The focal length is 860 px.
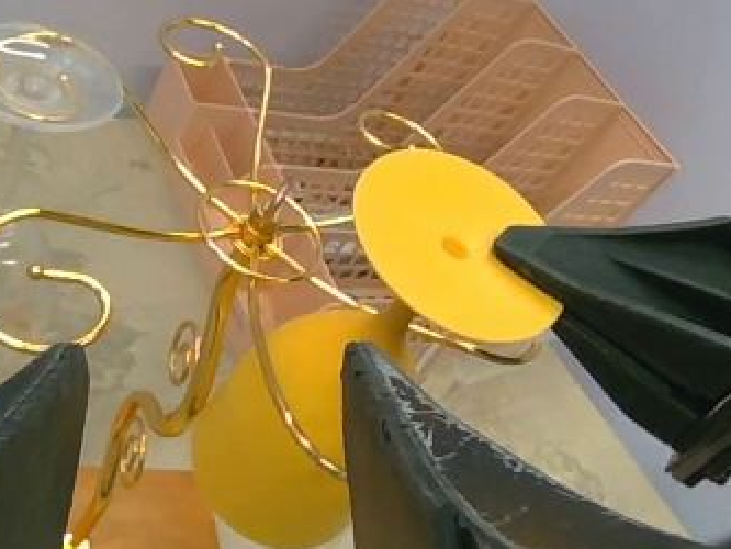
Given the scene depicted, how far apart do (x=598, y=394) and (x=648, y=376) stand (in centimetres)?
72.0

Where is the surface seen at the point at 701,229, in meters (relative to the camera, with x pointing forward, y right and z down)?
(0.293, 0.109, -0.015)

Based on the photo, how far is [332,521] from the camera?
0.320 metres

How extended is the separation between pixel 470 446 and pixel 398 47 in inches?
35.41

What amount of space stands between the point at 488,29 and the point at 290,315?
1.226 feet

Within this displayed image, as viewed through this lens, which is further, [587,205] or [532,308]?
[587,205]

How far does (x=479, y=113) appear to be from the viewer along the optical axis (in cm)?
86.2

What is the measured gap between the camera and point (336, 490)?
11.84 inches

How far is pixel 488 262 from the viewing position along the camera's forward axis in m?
0.275

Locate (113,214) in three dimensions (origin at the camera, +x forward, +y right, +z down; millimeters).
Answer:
(772, -235, -56)

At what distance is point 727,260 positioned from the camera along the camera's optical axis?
293 mm

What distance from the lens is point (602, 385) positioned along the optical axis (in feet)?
0.939

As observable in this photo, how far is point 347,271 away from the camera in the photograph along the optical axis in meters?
0.817

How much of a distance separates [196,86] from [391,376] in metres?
0.784

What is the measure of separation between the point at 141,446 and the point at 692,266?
298 mm

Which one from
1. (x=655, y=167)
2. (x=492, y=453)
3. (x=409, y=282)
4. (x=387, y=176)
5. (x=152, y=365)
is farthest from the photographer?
(x=655, y=167)

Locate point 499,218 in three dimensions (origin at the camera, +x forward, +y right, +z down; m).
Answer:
(0.290, 0.044, -0.019)

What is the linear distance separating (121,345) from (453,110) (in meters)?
0.392

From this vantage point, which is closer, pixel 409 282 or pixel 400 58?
pixel 409 282

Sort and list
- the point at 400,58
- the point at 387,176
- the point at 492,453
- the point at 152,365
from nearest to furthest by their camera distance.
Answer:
the point at 492,453
the point at 387,176
the point at 152,365
the point at 400,58

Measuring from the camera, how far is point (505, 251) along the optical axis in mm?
276

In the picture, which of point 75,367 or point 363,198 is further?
point 363,198

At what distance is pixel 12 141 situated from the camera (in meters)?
0.762
